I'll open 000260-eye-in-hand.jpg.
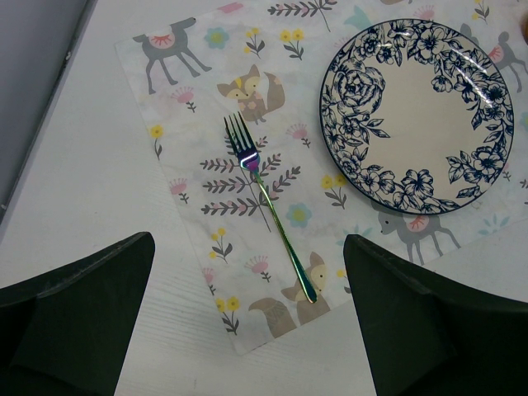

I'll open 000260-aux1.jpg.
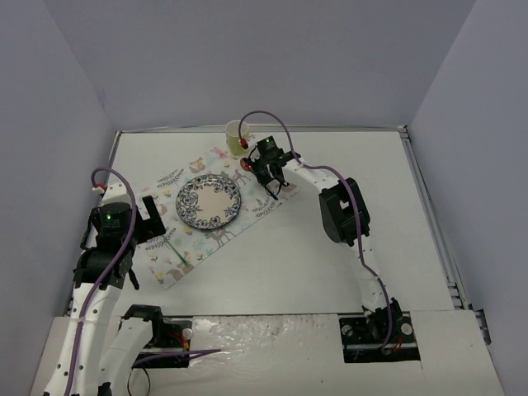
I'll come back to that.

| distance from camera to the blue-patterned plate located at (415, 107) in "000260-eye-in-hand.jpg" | 36cm |
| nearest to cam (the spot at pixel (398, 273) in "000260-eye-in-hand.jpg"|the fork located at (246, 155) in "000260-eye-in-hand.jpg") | the spot at pixel (398, 273) in "000260-eye-in-hand.jpg" |
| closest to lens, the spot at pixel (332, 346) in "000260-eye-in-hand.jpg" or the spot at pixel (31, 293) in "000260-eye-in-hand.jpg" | the spot at pixel (31, 293) in "000260-eye-in-hand.jpg" |
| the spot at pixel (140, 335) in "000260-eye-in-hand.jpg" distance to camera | 32cm |
